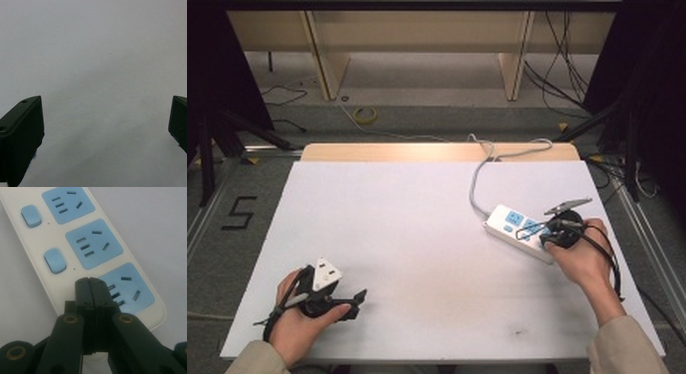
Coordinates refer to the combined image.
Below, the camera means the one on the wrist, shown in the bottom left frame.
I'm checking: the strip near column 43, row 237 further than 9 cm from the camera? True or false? true
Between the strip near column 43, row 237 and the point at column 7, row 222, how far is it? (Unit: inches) approx 2 in
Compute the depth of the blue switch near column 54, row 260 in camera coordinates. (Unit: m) Looks like 0.12 m.
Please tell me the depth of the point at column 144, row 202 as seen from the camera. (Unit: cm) The point at column 144, row 202 sits about 18 cm away.
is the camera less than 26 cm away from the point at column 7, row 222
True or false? true
